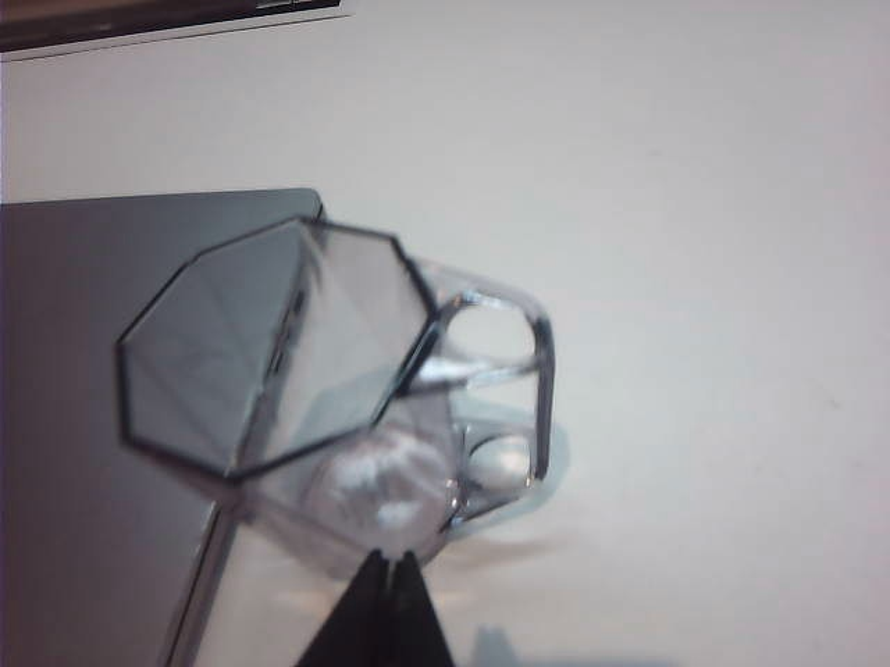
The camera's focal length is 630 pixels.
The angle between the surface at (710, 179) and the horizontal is 0°.
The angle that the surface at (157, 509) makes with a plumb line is 89°.
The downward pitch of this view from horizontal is 52°.
